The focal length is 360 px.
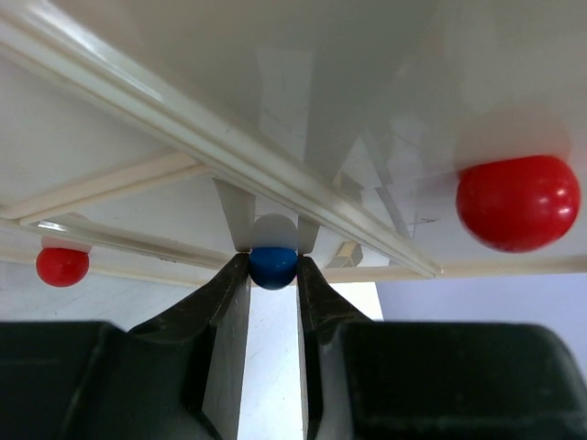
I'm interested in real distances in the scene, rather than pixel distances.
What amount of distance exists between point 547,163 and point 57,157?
8.5 cm

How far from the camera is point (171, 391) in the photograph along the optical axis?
55mm

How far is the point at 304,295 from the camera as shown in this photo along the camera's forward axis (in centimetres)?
9.8

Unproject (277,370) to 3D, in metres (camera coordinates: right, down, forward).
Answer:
(-0.008, 0.133, 0.325)

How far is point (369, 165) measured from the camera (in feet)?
0.217

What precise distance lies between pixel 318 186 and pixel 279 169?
0.52 inches

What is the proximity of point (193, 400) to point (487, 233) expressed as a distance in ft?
0.197

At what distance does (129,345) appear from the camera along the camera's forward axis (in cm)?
4.1

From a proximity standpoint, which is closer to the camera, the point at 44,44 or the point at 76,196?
the point at 44,44

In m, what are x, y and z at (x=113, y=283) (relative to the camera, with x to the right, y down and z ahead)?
(-0.100, 0.035, 0.207)

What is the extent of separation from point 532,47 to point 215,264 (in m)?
0.143

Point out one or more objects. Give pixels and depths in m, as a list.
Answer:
- red knob (518, 202): 0.060 m

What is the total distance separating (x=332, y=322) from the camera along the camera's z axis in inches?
3.05

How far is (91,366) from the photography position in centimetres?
3.4

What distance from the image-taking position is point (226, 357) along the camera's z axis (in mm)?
81

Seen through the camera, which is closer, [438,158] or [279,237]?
[438,158]

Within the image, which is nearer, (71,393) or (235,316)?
(71,393)

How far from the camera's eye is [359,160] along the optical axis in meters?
0.065
